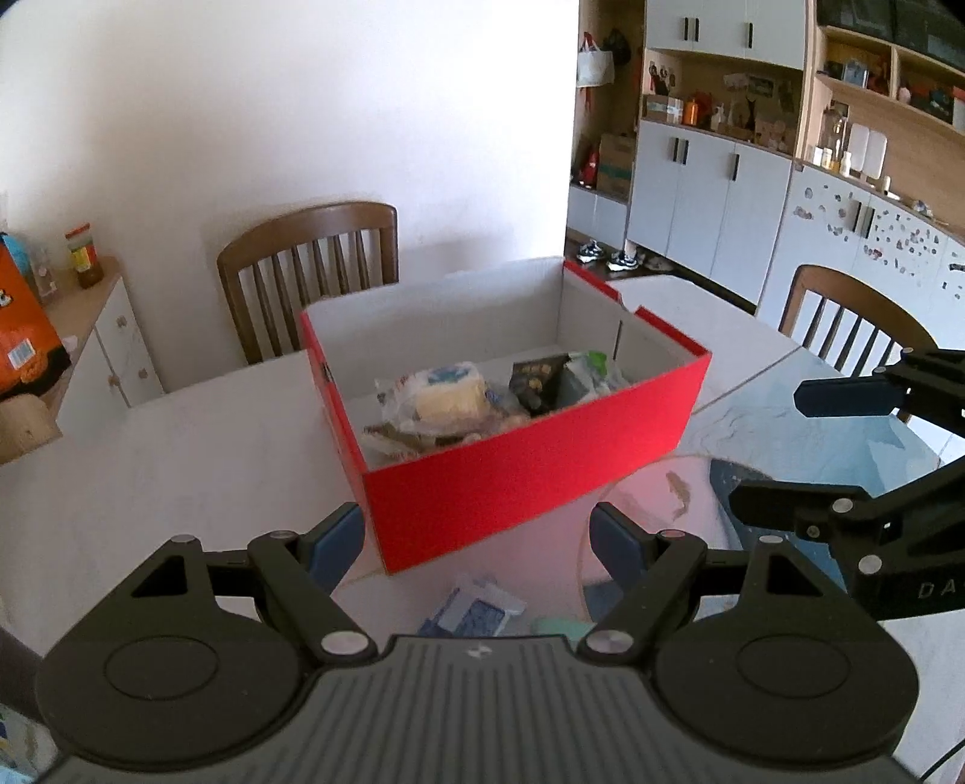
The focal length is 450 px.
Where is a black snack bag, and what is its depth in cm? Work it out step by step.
Location: (534, 382)
Opposite edges: (512, 374), (558, 387)
Size in pixels = √((558 − 512)² + (387 − 374)²) = 48 px
True size ≈ 4.1 cm
Distance = focal length × true size ÷ size in pixels = 450 × 4.1 ÷ 48 = 38.4 cm
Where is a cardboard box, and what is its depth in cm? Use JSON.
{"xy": [427, 507], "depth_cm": 26.2}
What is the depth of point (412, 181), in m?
1.067
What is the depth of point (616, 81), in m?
2.395
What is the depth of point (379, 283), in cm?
113.2
